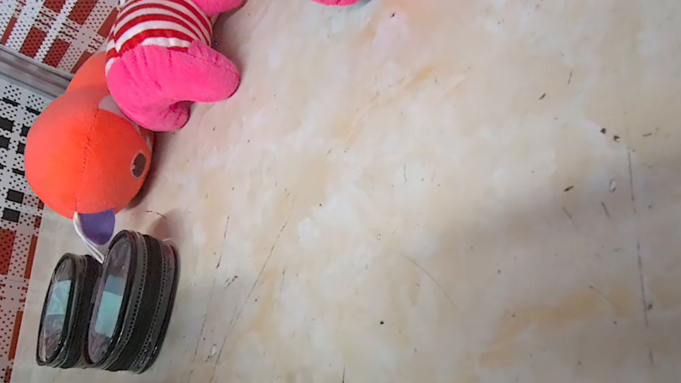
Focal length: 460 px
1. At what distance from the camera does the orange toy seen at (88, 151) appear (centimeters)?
37.9 cm.
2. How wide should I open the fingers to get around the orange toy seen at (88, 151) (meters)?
0.097 m.
